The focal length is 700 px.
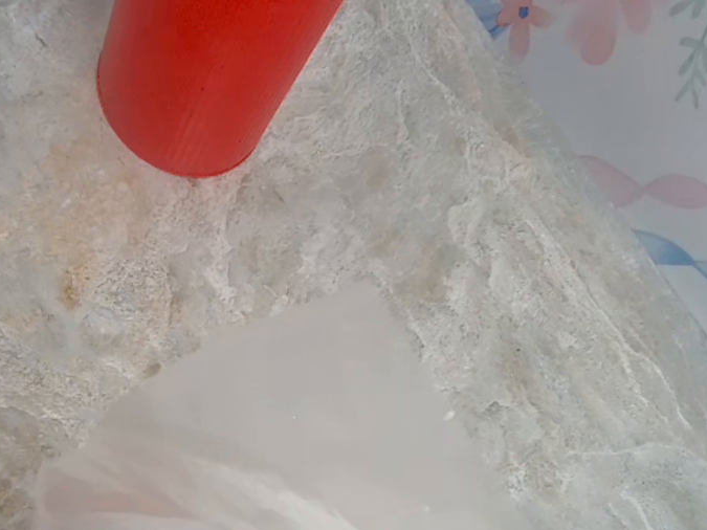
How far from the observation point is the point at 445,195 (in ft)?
1.65

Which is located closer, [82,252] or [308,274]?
[82,252]

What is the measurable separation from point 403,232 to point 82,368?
22.1 centimetres

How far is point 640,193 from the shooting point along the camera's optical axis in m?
0.64

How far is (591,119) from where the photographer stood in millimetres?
641

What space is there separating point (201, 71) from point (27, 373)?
0.16 metres

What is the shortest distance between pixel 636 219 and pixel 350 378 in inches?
13.52

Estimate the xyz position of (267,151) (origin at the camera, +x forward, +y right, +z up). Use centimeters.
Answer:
(45.0, -5.7, 6.3)

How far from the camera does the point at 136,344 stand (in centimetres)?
35.9

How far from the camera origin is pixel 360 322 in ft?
1.40

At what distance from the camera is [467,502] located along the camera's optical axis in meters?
0.41

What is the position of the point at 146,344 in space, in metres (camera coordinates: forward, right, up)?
(0.361, -0.111, -0.039)

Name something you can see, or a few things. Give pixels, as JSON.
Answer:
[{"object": "clear bag", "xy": [291, 433]}]

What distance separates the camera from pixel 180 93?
1.206 feet

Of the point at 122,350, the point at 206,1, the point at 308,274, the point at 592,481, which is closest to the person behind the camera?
the point at 206,1

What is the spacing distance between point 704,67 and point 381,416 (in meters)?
0.34

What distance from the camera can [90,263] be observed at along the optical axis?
0.36m

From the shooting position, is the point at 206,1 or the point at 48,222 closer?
the point at 206,1
